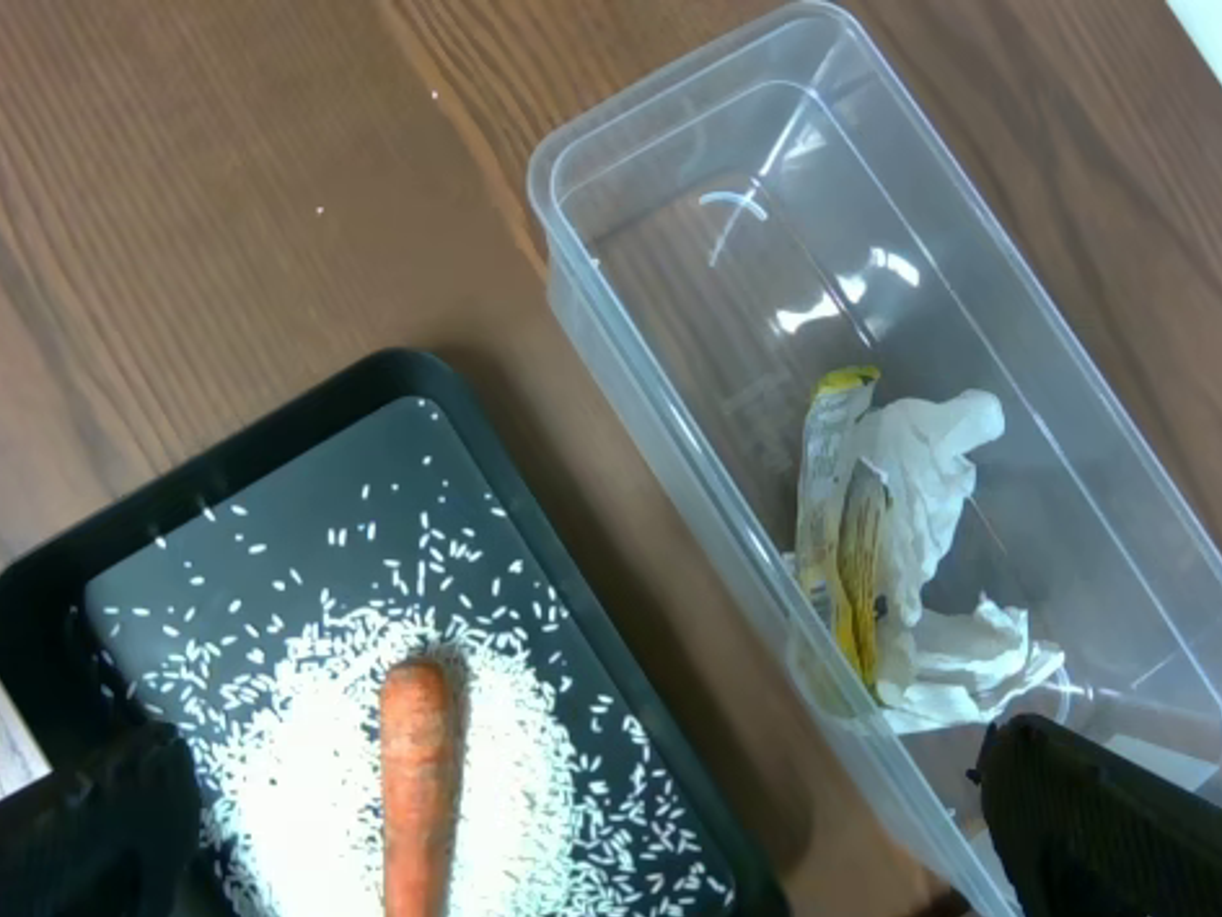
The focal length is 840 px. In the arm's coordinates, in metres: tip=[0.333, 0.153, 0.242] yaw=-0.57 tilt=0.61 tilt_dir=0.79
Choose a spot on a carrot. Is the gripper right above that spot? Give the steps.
Carrot: pixel (418, 729)
Spot straight below the gripper: (488, 636)
Offset right in the image ≈ -0.025 m
Offset up in the image ≈ -0.033 m
Image right, in the arm's axes = (cos(yaw), sin(yaw)) = (cos(-0.57), sin(-0.57)) = (0.842, -0.540)
Image up, in the arm's axes = (-sin(yaw), cos(yaw)) = (0.540, 0.842)
Move = offset right × image right + offset up × image up = -0.025 × (0.842, -0.540) + (-0.033) × (0.540, 0.842) = (-0.039, -0.014) m
Target = tip + move = (0.333, 0.153) + (-0.039, -0.014) = (0.294, 0.139) m
Length of the move = √((-0.039)² + (-0.014)²) = 0.041 m
Lined up (within 0.02 m)? 0.041 ≥ 0.02, so no
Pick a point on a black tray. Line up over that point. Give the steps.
Black tray: pixel (50, 643)
Spot straight below the gripper: (488, 636)
Offset right in the image ≈ -0.165 m
Offset up in the image ≈ -0.004 m
Image right, in the arm's axes = (cos(yaw), sin(yaw)) = (cos(-0.57), sin(-0.57)) = (0.842, -0.540)
Image up, in the arm's axes = (-sin(yaw), cos(yaw)) = (0.540, 0.842)
Move = offset right × image right + offset up × image up = -0.165 × (0.842, -0.540) + (-0.004) × (0.540, 0.842) = (-0.141, 0.086) m
Target = tip + move = (0.333, 0.153) + (-0.141, 0.086) = (0.192, 0.239) m
Length of the move = √((-0.141)² + 0.086²) = 0.165 m
Lined up already (within 0.02 m)? 0.165 ≥ 0.02, so no
